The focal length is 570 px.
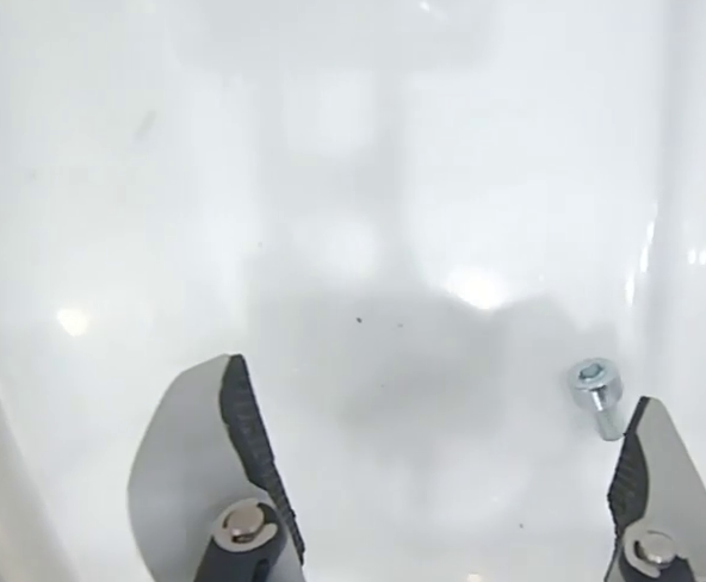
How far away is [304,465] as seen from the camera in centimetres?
15.8

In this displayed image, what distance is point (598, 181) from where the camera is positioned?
130 mm

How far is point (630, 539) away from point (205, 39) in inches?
5.14

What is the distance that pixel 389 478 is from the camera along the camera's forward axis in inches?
6.14

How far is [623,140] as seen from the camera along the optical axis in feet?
0.42

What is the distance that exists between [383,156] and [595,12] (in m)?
0.05

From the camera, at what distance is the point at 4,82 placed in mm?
145

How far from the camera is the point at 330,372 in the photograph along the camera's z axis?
5.94 inches

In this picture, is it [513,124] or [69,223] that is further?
[69,223]

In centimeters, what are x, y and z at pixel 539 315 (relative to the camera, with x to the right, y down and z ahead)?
(4.6, 0.5, 13.9)

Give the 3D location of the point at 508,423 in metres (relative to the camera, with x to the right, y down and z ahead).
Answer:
(0.041, 0.035, 0.147)

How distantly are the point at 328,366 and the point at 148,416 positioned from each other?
5.3 cm

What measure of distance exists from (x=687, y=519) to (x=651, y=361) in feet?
0.19

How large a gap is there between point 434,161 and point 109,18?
0.244 ft

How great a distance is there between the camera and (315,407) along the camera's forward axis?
154mm

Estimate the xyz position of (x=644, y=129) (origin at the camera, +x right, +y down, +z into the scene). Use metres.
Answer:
(0.064, -0.036, 0.126)

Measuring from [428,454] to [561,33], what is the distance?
0.10m

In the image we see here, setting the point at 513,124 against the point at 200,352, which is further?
the point at 200,352

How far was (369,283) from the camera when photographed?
5.66 inches

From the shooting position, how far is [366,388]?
0.494ft

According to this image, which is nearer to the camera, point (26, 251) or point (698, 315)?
point (698, 315)
